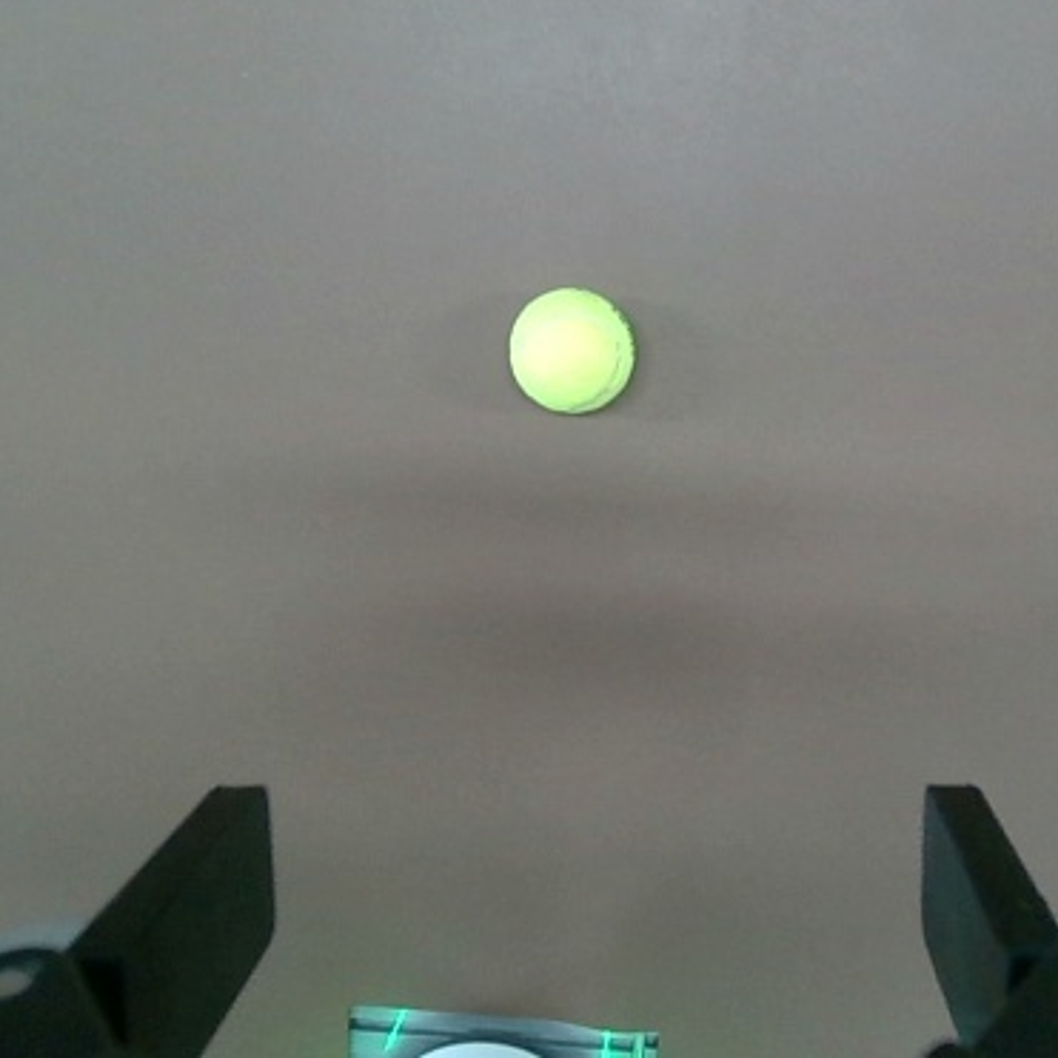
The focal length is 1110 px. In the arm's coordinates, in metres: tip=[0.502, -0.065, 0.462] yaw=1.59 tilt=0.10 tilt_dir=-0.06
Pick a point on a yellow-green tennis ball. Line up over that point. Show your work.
Yellow-green tennis ball: pixel (568, 337)
Where the gripper would land: (658, 340)
Gap right in the picture ≈ -0.044 m
Gap up in the picture ≈ 0.010 m
Picture right, in the arm's axes = (cos(yaw), sin(yaw)) = (cos(1.59), sin(1.59)) = (-0.019, 1.000)
Picture up, in the arm's axes = (-sin(yaw), cos(yaw)) = (-1.000, -0.019)
Move = gap right × picture right + gap up × picture up = -0.044 × (-0.019, 1.000) + 0.010 × (-1.000, -0.019) = (-0.009, -0.044) m
New position = tip + move = (0.502, -0.065) + (-0.009, -0.044) = (0.493, -0.109) m
Distance to move = √((-0.009)² + (-0.044)²) = 0.045 m
Lined up to begin with (within 0.02 m)? 0.045 ≥ 0.02, so no
